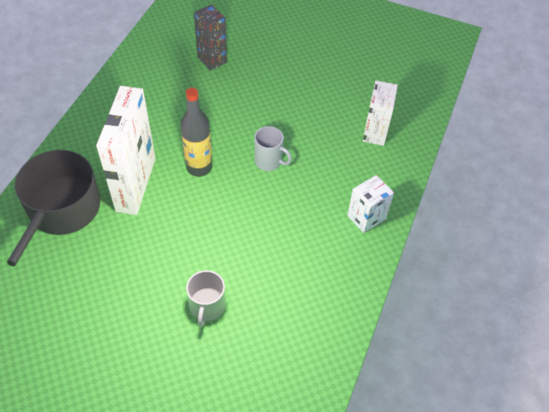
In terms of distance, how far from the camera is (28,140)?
2.85 meters

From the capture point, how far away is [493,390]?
2.30 m

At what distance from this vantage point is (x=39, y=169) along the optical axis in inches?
72.60

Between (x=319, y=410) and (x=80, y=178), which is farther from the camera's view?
(x=80, y=178)

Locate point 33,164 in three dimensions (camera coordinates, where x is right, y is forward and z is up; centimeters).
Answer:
(-64.3, 181.3, 11.1)

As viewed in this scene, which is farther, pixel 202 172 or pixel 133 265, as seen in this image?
pixel 202 172

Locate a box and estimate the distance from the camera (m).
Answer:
[370,203], 1.737 m

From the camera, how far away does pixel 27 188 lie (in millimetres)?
1834

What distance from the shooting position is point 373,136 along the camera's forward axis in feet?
6.51

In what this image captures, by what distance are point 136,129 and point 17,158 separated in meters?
1.28

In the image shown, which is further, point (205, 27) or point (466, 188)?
point (466, 188)

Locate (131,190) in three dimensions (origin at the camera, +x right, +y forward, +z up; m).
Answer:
(-0.369, 1.759, 0.039)

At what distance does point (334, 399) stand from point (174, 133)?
90.3cm

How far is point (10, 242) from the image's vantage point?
178.6 centimetres

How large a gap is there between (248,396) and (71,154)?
0.79 m

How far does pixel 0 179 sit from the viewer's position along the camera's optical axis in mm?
2730

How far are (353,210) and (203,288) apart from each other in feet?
1.47

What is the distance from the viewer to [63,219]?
174.5cm
